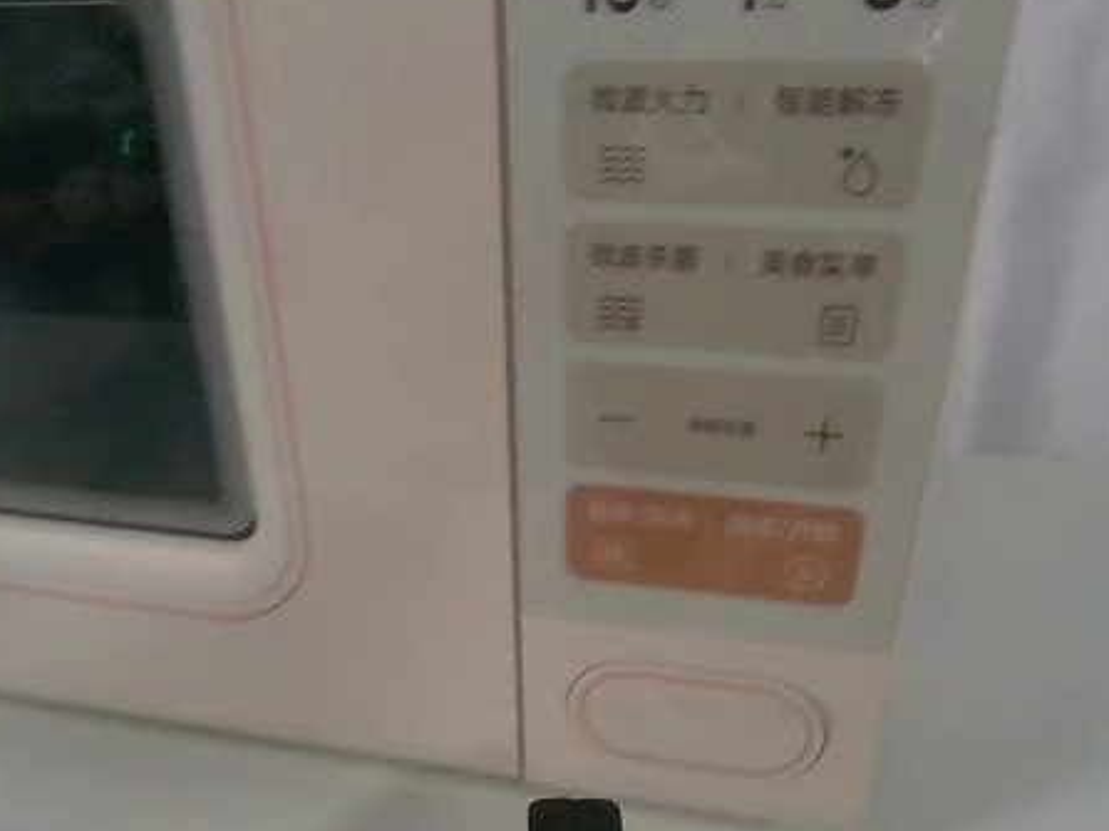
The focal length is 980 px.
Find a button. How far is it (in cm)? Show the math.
Location: (755, 430)
Endpoints: (569, 416), (876, 438)
Size in pixels = sqrt((876 - 569)**2 + (438 - 416)**2) = 308 px
True size ~ 5.7 cm
Distance from the camera = focal length * true size / size in pixels = 980 * 5.7 / 308 = 18.1 cm
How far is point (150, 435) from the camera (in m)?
0.22
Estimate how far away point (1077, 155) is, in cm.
45.1
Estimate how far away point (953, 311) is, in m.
0.17
